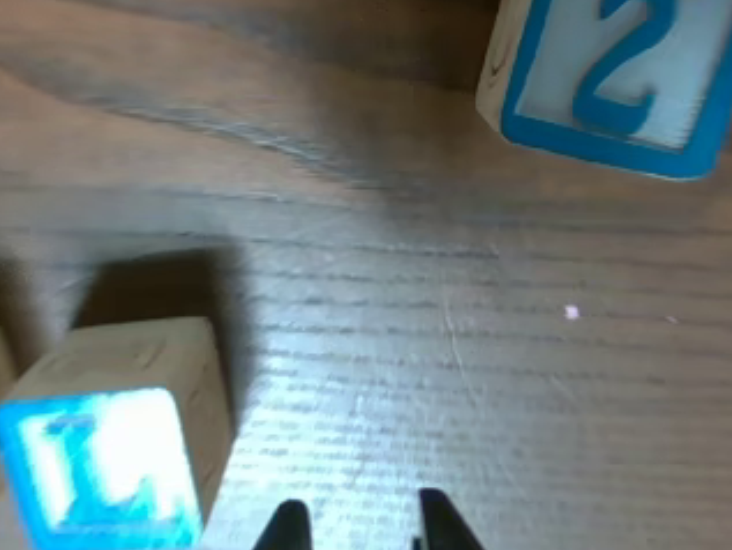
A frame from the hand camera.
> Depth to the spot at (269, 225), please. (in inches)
5.4 in
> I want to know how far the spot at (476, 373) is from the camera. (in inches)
5.7 in
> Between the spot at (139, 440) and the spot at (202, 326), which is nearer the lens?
the spot at (139, 440)
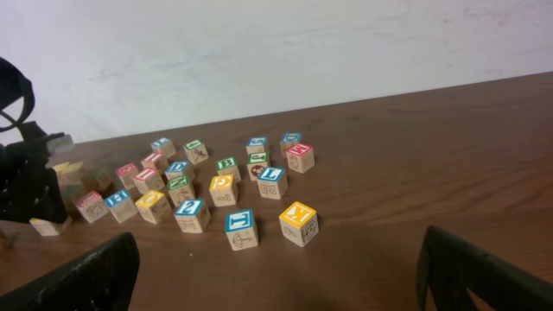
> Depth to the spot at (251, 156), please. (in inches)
16.5 in
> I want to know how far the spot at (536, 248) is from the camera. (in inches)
9.9 in
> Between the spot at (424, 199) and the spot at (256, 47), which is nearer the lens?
the spot at (424, 199)
